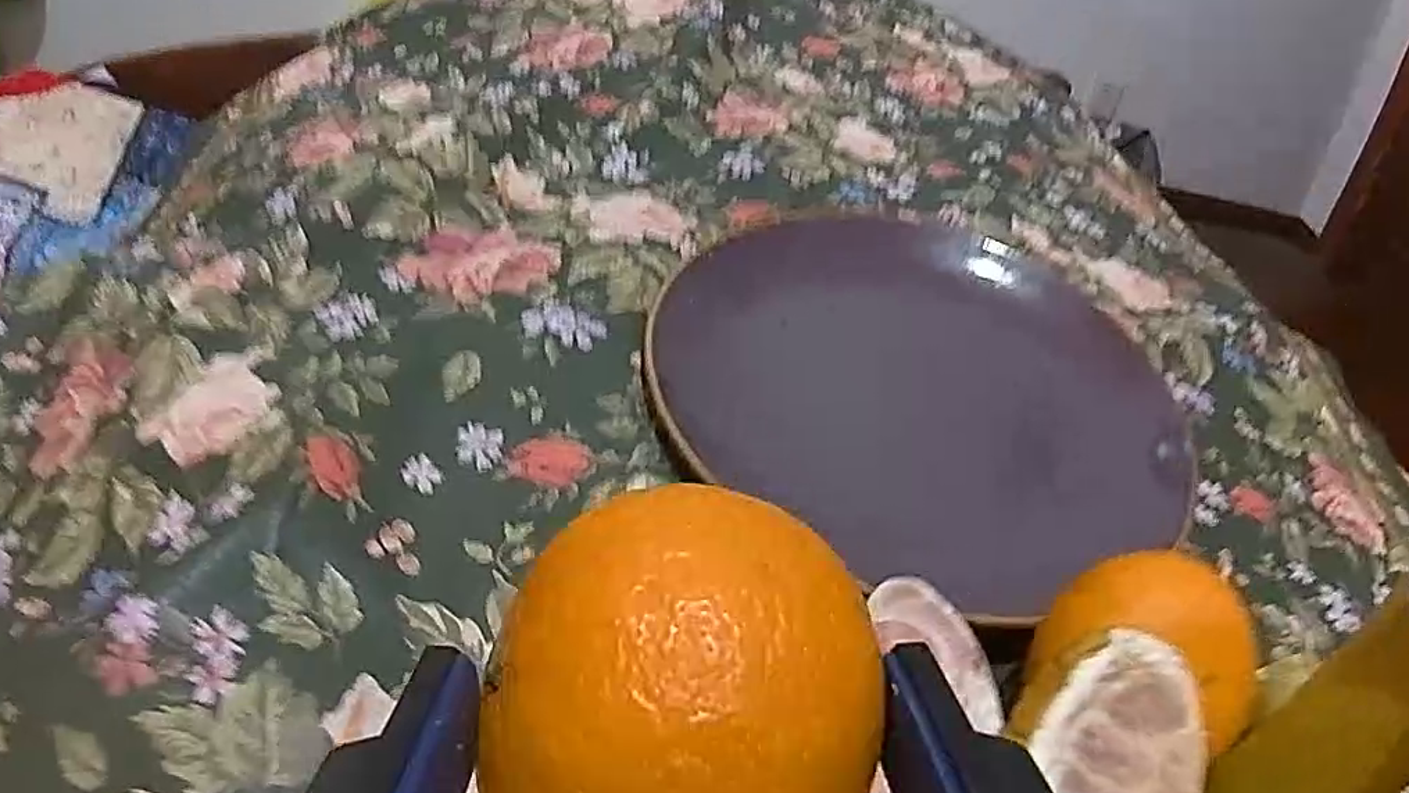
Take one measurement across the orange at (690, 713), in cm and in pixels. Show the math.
Physical size ≈ 5.1 cm
Endpoints: (494, 670), (876, 755)
Apparent size = sqrt((876 - 494)^2 + (755 - 670)^2) = 391 px
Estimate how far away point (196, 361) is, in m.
0.238
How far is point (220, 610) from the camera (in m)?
0.179
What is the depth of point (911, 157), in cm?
46.7
